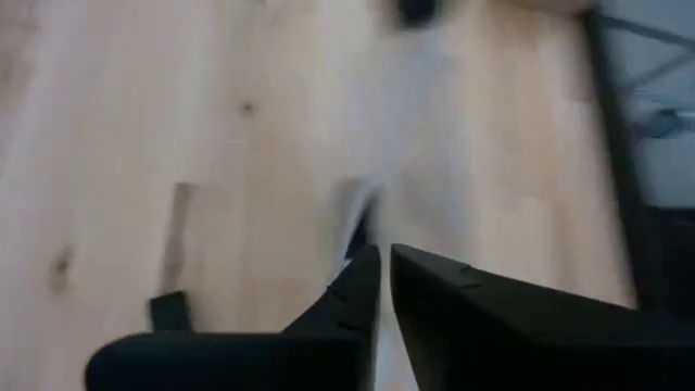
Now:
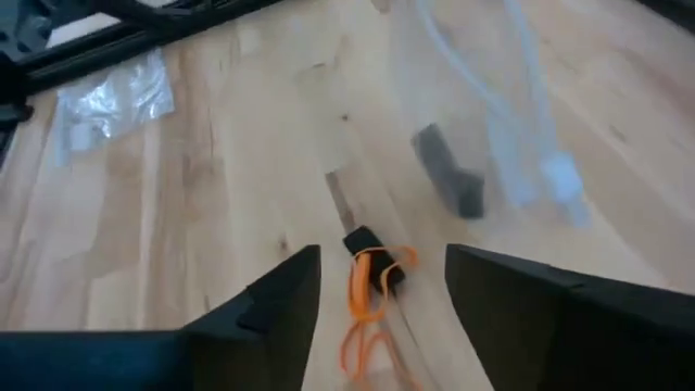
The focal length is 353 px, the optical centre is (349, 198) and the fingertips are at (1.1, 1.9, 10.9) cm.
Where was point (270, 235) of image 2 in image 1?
[51, 246]
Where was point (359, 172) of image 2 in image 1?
[226, 197]
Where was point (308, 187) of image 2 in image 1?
[145, 192]
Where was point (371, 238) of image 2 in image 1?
[183, 320]
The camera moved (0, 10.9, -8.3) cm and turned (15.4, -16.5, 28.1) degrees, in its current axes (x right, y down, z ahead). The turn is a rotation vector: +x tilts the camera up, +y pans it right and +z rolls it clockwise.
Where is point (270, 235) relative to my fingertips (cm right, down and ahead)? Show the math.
In image 1: (51, 246)
Lens distortion: small
Without the rotation = (51, 246) rotated by (-15.4, 16.5, -28.1) degrees = (241, 438)
Shift in y = 438 - 235 = 203 px
Pixels from centre = 438 - 198 = 240 px
Depth = (focal length × move down - pixels from centre × move ahead) / shift = (353 × 10.9 - 240 × (-8.3)) / 203 = (3847.7 - (-1992)) / 203 = 5839.7 / 203 = 28.8 cm
Right of the camera = (x - centre x) × depth / focal length = (270 - 349) × 28.8 / 353 = -6.4 cm
Down from the camera = (y - centre y) × depth / focal length = (235 - 198) × 28.8 / 353 = 3.0 cm
Offset = (right, down, depth) - fingertips = (-6.4, 3.0, 28.8) - (1.1, 1.9, 10.9) = (-7.5, 1.1, 17.9) cm
Between the fingers? no
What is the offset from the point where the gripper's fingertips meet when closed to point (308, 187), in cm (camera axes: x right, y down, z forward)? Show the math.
In image 1: (145, 192)
Lens distortion: small
Without the rotation = (145, 192) rotated by (-15.4, 16.5, -28.1) degrees = (295, 351)
Shift in y = 351 - 187 = 164 px
Pixels from centre = 351 - 198 = 153 px
Depth = (focal length × move down - pixels from centre × move ahead) / shift = (353 × 10.9 - 153 × (-8.3)) / 164 = (3847.7 - (-1269.9)) / 164 = 5117.6 / 164 = 31.2 cm
Right of the camera = (x - centre x) × depth / focal length = (308 - 349) × 31.2 / 353 = -3.6 cm
Down from the camera = (y - centre y) × depth / focal length = (187 - 198) × 31.2 / 353 = -1.0 cm
Offset = (right, down, depth) - fingertips = (-3.6, -1.0, 31.2) - (1.1, 1.9, 10.9) = (-4.7, -2.9, 20.3) cm
Between the fingers? no
